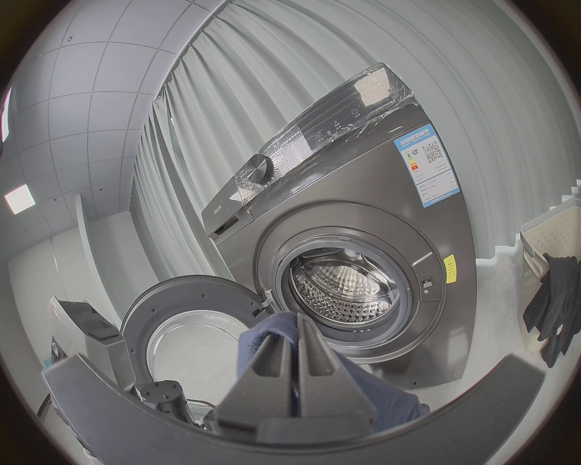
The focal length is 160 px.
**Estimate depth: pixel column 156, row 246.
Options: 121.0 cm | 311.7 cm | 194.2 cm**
194.2 cm

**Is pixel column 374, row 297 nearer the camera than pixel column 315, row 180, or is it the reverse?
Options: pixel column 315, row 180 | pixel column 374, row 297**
pixel column 315, row 180

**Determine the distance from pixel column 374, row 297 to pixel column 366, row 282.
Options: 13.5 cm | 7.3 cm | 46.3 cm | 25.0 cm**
7.3 cm

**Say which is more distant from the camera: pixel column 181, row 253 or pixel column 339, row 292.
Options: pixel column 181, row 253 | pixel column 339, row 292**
pixel column 181, row 253

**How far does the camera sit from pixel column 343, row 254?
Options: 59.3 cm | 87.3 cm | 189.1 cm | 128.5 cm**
59.3 cm

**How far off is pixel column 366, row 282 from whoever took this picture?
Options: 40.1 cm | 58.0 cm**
58.0 cm

